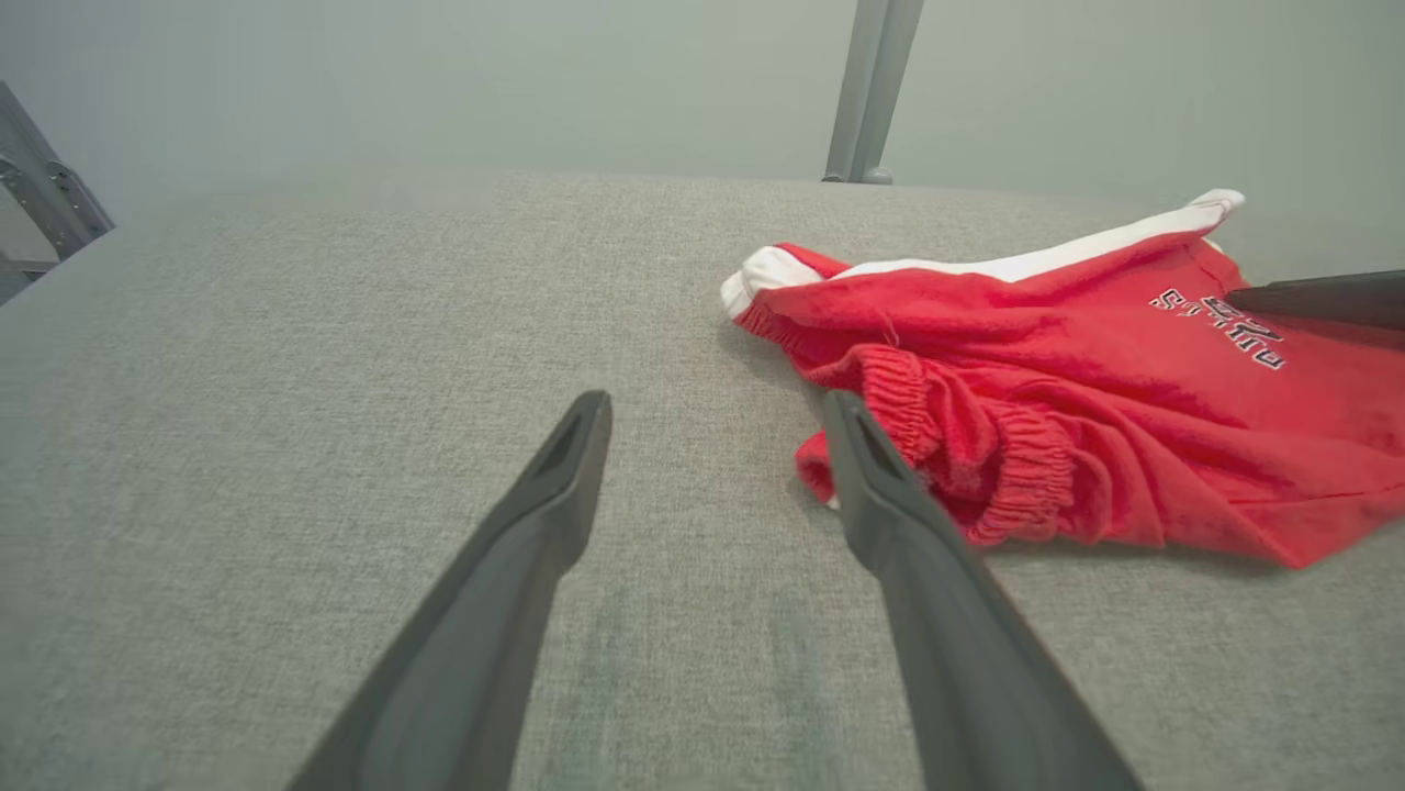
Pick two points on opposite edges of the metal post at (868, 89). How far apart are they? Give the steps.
Actual size ≈ 6.0 cm
Edge pixels: (841, 85), (898, 95)
Size in pixels = √((898 − 841)² + (95 − 85)²) = 58 px
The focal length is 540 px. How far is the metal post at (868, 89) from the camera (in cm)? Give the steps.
Distance from the camera = focal length × actual size / size in pixels = 540 × 6.0 / 58 = 55.9 cm
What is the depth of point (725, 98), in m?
0.55
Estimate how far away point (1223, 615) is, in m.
0.15
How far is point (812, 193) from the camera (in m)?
0.31
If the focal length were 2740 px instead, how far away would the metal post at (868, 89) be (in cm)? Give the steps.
Distance from the camera = focal length × actual size / size in pixels = 2740 × 6.0 / 58 = 283.4 cm
